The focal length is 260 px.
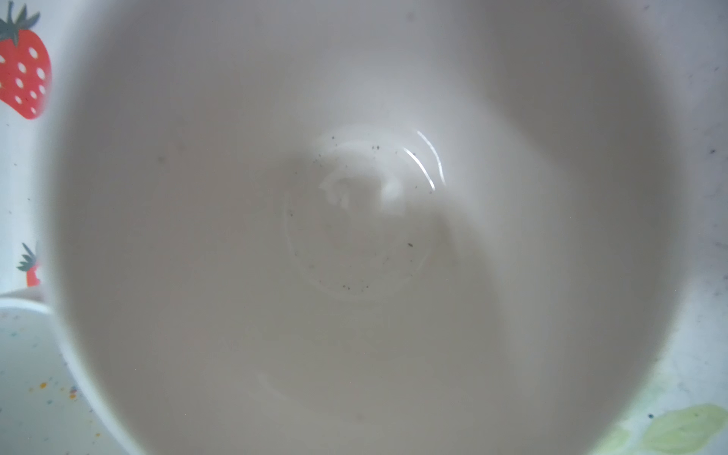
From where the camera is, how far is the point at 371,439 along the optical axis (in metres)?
0.063

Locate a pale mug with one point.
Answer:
(355, 236)

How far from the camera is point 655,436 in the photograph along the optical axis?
0.539 ft

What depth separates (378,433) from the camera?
0.211 ft

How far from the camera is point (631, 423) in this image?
164mm
